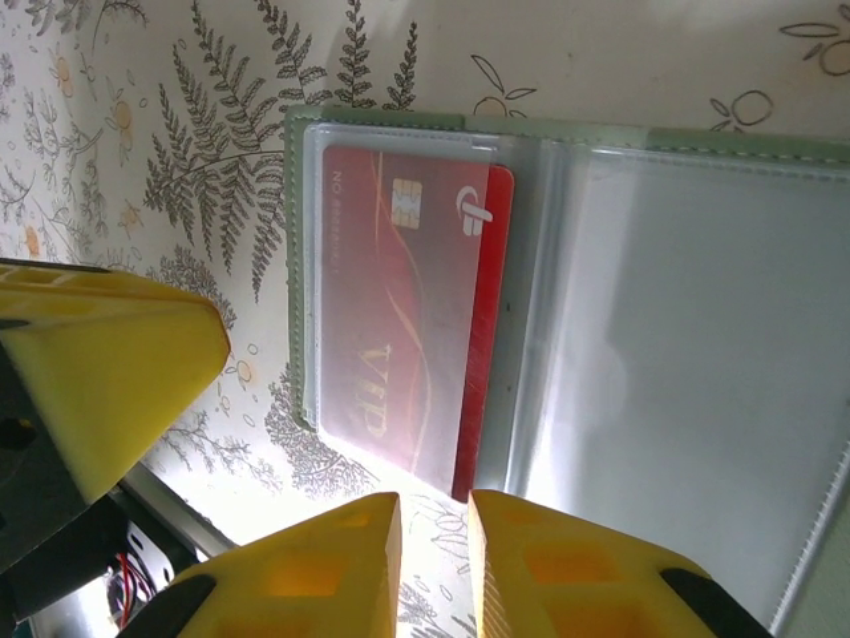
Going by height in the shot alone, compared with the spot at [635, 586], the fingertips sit higher.
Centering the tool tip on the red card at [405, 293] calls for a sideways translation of 7 mm to the left.
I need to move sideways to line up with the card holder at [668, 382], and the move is 46 mm to the right.
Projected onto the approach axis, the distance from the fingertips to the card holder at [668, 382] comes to 16 mm.
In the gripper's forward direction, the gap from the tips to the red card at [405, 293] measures 50 mm.
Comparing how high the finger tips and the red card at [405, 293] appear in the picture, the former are lower.
